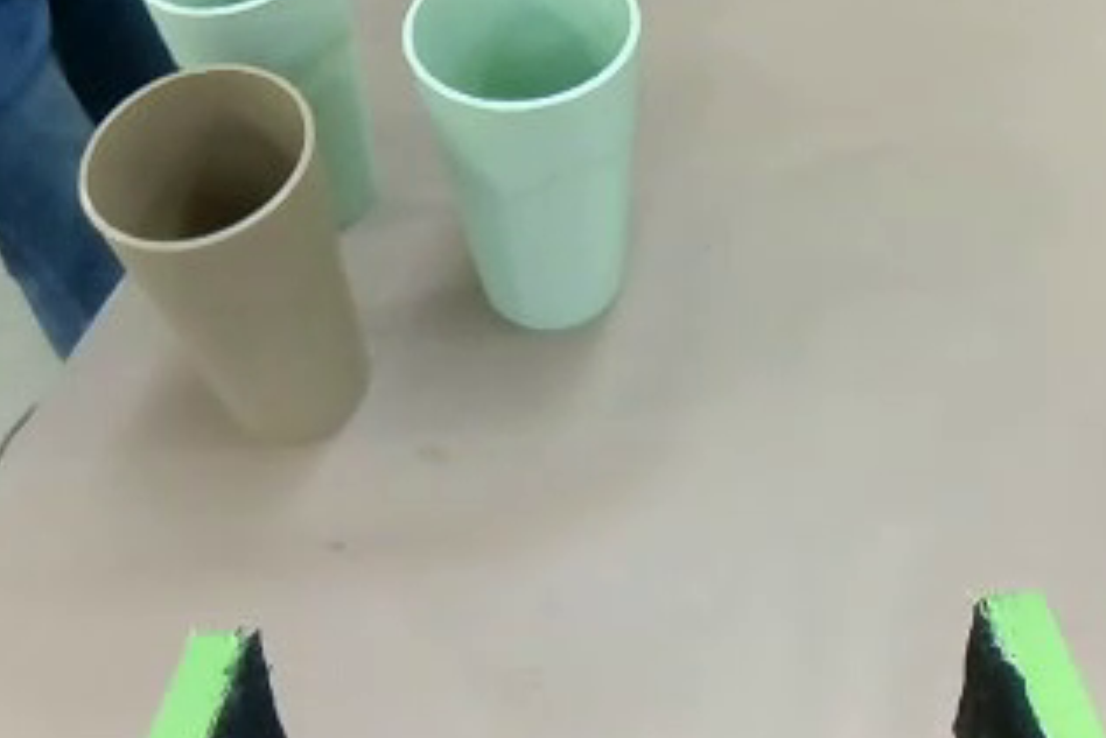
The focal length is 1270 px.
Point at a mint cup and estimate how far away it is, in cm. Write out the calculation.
Location: (523, 43)
Edge pixels: (439, 139), (631, 139)
Size in the image = 631 − 439 = 192 px
True size ≈ 7.4 cm
Distance from the camera = focal length × true size ÷ size in the image = 1270 × 7.4 ÷ 192 = 48.9 cm
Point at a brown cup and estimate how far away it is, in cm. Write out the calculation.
Location: (201, 176)
Edge pixels: (163, 312), (330, 197)
Size in the image = √((330 − 163)² + (312 − 197)²) = 203 px
True size ≈ 7.4 cm
Distance from the camera = focal length × true size ÷ size in the image = 1270 × 7.4 ÷ 203 = 46.3 cm
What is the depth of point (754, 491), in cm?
51.7
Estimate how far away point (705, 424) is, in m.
0.539
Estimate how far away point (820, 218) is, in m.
0.597
